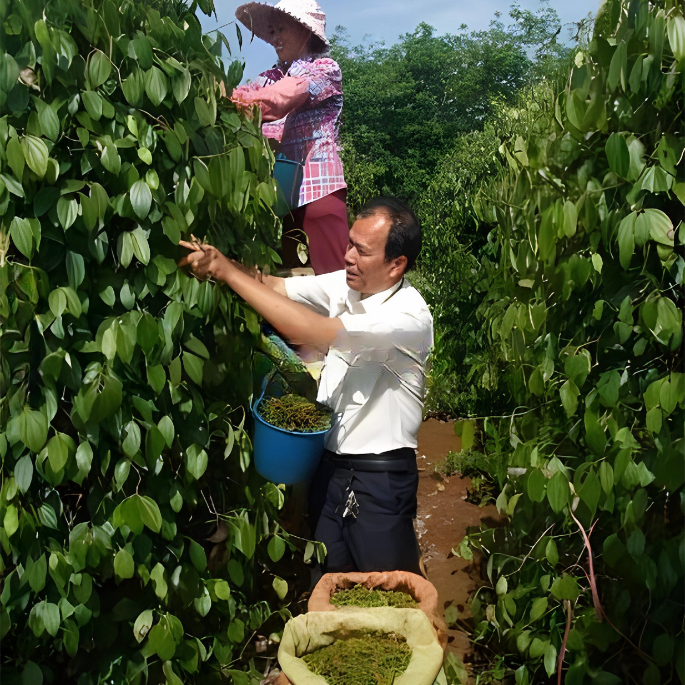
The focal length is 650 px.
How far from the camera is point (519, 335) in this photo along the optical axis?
1803mm

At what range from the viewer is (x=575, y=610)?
5.78 feet

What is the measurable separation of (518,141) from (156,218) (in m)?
1.09

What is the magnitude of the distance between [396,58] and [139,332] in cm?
190

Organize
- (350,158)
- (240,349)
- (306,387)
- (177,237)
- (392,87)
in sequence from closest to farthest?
(177,237) < (240,349) < (306,387) < (392,87) < (350,158)

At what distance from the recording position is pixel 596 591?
63.8 inches

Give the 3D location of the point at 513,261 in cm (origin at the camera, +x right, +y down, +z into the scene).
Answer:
(49, -23, 186)

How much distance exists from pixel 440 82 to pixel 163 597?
2371 millimetres

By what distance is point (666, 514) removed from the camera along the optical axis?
1.71 meters

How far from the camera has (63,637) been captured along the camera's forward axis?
4.85 feet

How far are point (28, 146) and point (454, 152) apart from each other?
4891 mm

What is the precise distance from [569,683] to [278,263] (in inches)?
61.0

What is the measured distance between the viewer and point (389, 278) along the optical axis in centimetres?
211

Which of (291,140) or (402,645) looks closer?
(402,645)

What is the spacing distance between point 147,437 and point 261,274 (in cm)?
62

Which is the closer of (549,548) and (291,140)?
(549,548)

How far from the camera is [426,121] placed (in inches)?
127

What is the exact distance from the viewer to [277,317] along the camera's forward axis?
1.70m

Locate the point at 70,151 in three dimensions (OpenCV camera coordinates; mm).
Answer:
(-579, -407, 1381)

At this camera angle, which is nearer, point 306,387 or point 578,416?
point 578,416

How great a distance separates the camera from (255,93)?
1.86m

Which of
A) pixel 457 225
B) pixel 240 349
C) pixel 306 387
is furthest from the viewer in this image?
pixel 457 225

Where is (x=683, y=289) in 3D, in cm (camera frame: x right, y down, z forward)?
(77, -12, 146)
